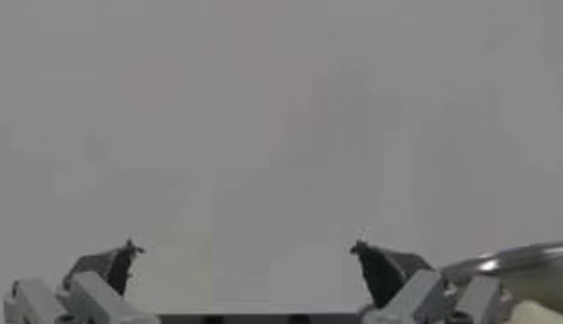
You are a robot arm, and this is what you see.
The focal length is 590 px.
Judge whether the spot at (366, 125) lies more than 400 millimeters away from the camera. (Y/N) Y
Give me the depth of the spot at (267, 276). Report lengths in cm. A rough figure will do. 71
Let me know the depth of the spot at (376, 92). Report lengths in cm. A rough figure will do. 69
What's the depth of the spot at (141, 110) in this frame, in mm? 679
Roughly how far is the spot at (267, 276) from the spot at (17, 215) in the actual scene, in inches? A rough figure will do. 12
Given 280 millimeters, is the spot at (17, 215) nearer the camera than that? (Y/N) N
